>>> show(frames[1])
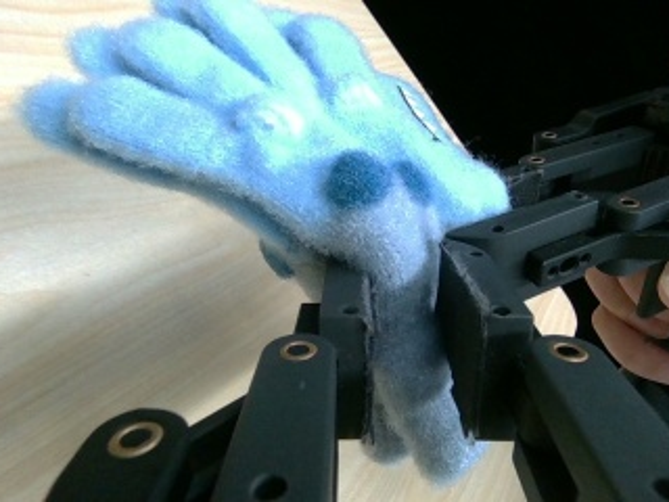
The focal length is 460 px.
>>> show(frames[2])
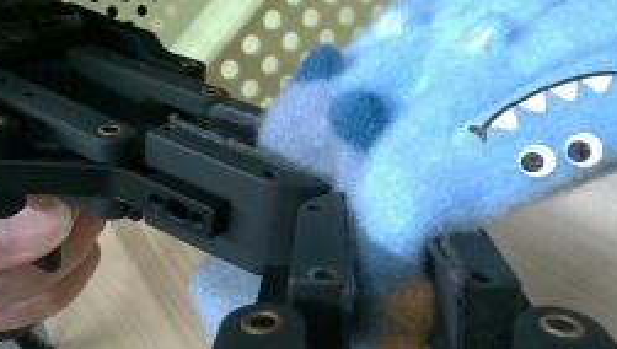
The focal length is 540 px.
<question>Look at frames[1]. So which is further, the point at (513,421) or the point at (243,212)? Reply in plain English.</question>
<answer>Seen from the camera, of the point at (513,421) and the point at (243,212) the further one is the point at (243,212).</answer>
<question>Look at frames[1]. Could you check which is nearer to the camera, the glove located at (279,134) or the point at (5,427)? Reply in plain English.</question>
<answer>Of the point at (5,427) and the glove located at (279,134), the one nearer the lens is the glove located at (279,134).</answer>
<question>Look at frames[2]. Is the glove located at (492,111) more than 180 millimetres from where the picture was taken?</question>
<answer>no</answer>
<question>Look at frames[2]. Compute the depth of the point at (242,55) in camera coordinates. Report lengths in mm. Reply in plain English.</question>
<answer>The point at (242,55) has a depth from the camera of 251 millimetres.</answer>
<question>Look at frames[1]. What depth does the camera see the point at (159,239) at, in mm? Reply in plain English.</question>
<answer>The distance from the camera to the point at (159,239) is 203 millimetres.</answer>
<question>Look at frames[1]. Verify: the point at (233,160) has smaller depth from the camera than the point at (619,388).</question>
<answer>no</answer>
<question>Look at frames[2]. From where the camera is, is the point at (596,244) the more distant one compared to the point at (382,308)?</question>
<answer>yes</answer>
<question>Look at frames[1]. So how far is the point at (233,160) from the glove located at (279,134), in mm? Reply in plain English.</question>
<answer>A straight line from the point at (233,160) to the glove located at (279,134) would be 11 millimetres long.</answer>
